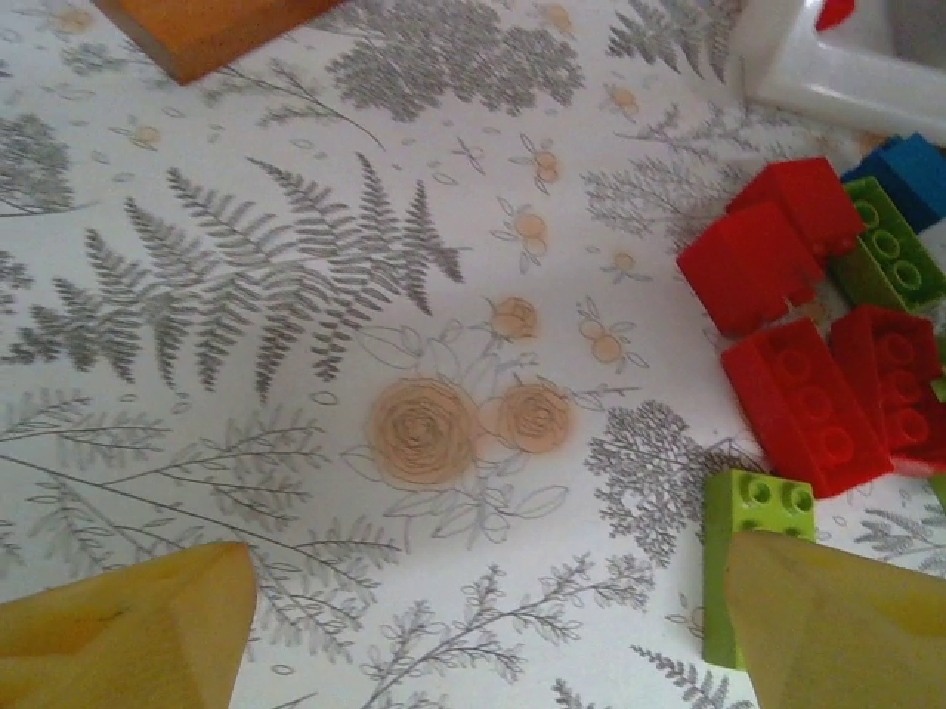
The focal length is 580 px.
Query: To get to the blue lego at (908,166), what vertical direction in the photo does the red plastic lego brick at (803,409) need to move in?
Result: up
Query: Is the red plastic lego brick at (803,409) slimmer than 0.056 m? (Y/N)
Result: Y
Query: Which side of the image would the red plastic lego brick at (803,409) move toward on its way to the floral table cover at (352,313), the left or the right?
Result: left
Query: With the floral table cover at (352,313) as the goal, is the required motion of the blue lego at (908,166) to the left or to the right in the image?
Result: left
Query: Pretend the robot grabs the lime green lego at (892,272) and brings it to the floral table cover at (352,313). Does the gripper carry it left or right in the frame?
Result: left
